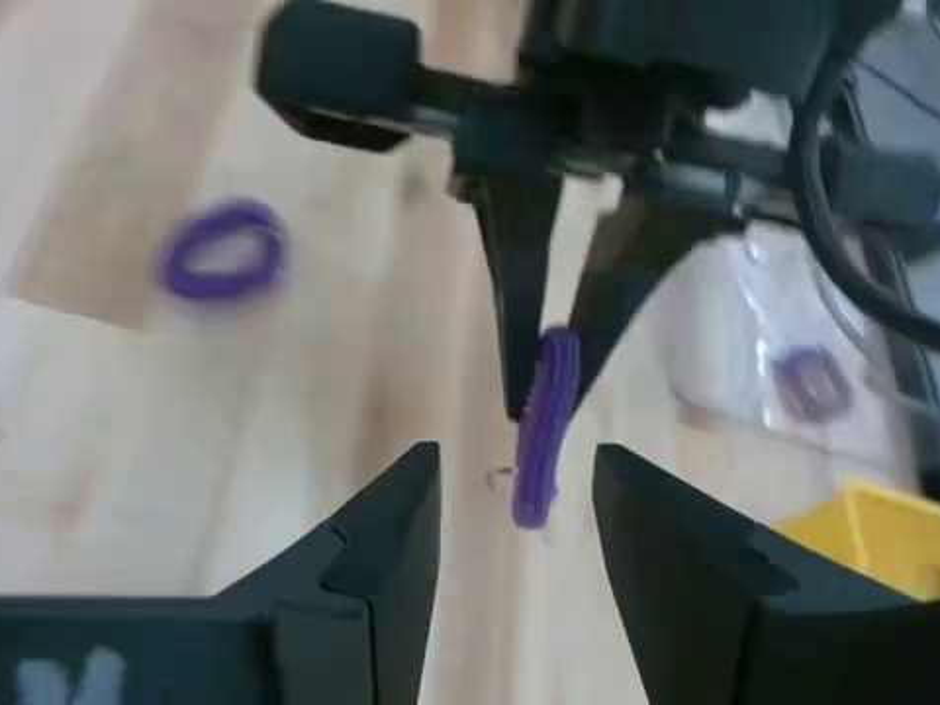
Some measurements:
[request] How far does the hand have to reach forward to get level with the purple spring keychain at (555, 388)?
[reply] 68 mm
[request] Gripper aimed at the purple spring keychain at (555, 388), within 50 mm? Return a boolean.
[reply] true
